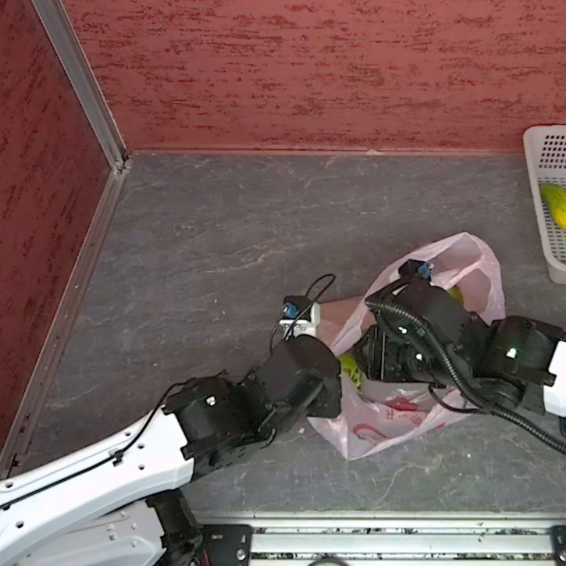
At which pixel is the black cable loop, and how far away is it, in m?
(310, 564), 0.736 m
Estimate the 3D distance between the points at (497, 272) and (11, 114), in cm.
79.4
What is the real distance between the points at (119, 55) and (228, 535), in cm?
85.0
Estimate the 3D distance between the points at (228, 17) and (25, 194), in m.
0.457
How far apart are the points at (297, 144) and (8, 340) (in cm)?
65.9
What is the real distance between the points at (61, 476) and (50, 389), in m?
0.514
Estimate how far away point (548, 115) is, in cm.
119.1
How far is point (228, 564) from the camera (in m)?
0.741
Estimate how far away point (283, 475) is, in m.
0.820
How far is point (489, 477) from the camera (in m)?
0.825
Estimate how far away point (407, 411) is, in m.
0.843
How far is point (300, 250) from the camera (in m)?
1.079
